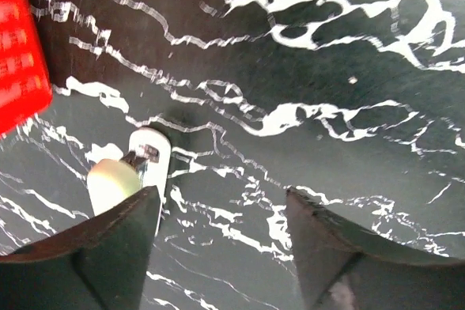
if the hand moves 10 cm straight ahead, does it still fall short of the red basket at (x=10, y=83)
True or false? False.
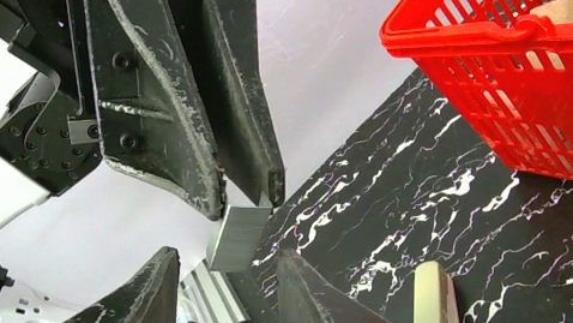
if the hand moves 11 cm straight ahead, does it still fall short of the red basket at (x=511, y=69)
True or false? True.
